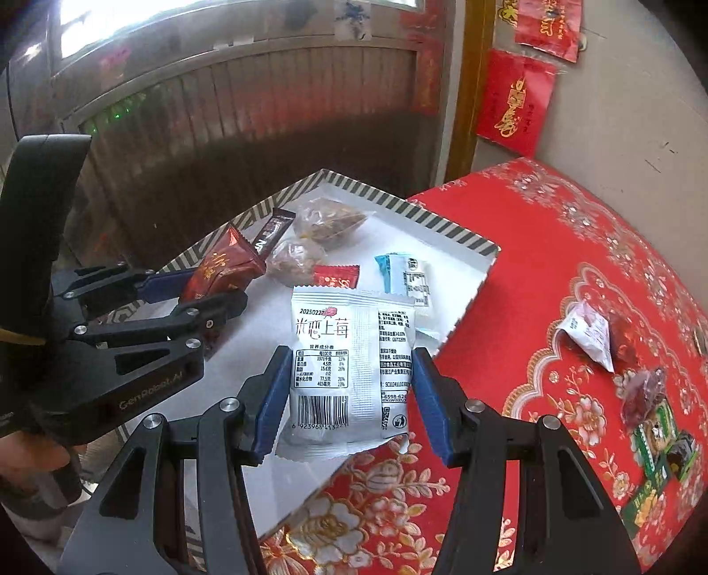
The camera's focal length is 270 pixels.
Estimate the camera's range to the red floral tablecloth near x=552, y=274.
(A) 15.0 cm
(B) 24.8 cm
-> (B)
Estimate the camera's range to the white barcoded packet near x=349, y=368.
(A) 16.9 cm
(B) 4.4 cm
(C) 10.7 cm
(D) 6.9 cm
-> (C)
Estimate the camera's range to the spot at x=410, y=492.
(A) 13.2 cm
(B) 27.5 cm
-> (A)
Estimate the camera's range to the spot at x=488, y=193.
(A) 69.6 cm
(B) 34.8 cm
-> (B)
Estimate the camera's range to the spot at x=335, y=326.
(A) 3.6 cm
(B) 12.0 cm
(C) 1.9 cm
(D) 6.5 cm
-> (B)
